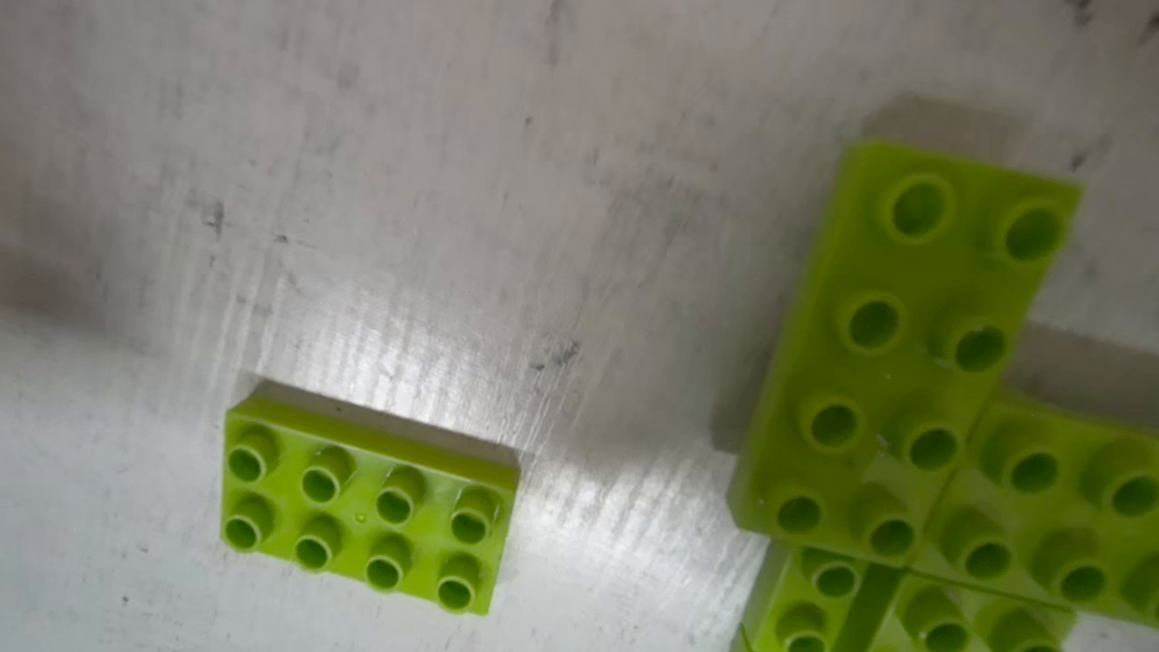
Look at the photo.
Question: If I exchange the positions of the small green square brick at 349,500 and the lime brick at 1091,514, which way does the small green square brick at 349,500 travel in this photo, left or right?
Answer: right

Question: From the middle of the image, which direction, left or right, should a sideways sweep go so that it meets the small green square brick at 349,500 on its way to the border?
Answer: left

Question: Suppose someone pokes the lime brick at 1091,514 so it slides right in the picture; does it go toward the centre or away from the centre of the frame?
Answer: away from the centre

